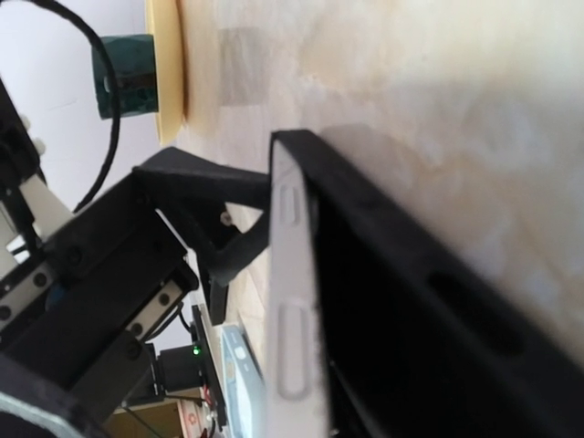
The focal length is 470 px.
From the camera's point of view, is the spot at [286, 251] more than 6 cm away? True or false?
True.
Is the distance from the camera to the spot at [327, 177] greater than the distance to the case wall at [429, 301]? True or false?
True.
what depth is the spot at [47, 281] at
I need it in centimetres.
It's 17.5 cm away.
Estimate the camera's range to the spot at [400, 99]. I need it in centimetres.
It's roughly 9.4 cm from the lens.
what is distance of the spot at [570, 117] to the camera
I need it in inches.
That's 2.1 in.
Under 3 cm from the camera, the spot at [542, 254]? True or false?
False.
